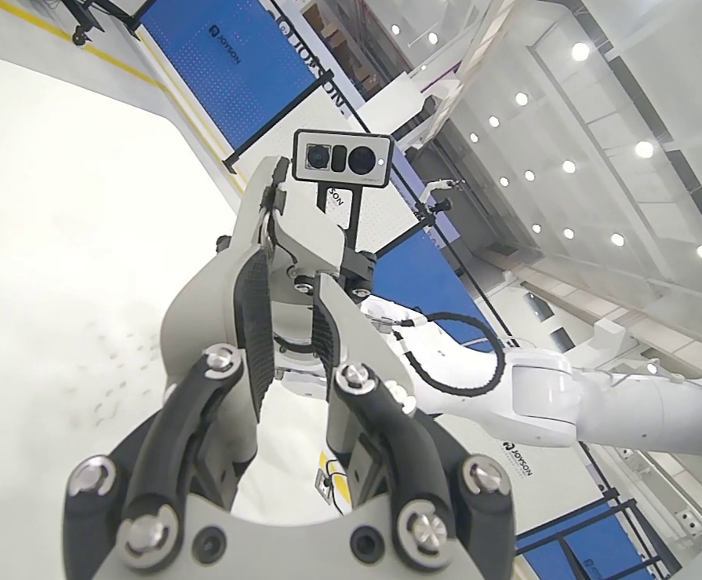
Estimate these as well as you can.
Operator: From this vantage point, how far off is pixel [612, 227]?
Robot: About 5.56 m.
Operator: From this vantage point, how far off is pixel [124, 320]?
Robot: About 0.30 m.
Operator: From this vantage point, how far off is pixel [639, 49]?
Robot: About 3.65 m.
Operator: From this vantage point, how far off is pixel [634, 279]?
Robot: About 5.91 m.
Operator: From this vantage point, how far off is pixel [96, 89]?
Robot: About 1.89 m.
